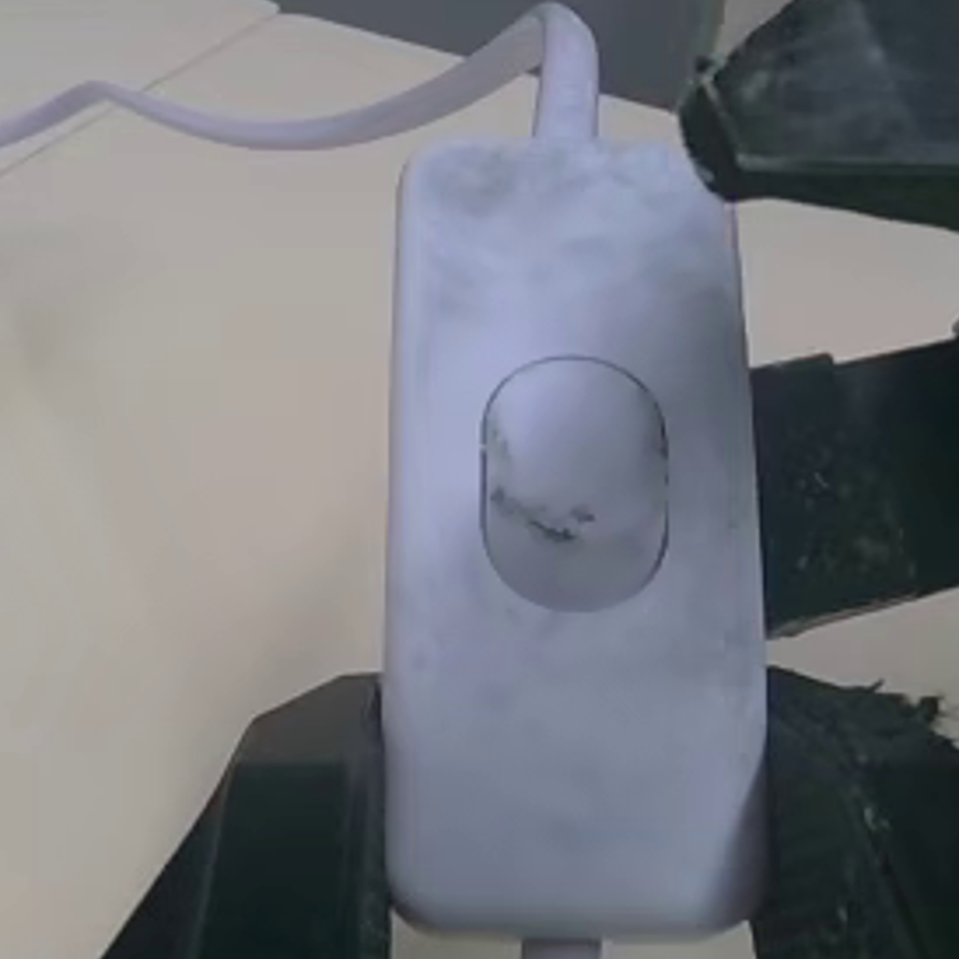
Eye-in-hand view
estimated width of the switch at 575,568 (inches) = 0.5
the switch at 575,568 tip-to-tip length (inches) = 0.7
